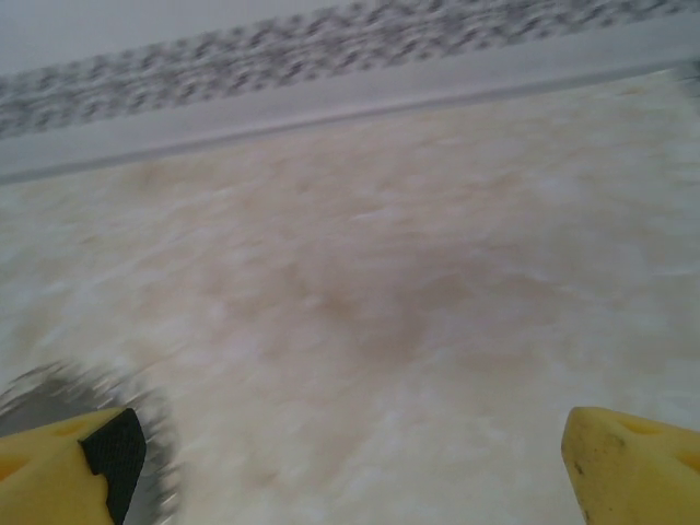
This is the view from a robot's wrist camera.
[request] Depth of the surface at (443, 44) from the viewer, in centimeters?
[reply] 43.3cm or so.
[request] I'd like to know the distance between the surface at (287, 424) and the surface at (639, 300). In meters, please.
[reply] Estimated: 0.260m.
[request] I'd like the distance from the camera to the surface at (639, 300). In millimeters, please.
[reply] Its depth is about 298mm.
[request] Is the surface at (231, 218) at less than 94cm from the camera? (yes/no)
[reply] yes
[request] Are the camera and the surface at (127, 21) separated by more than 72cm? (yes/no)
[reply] no
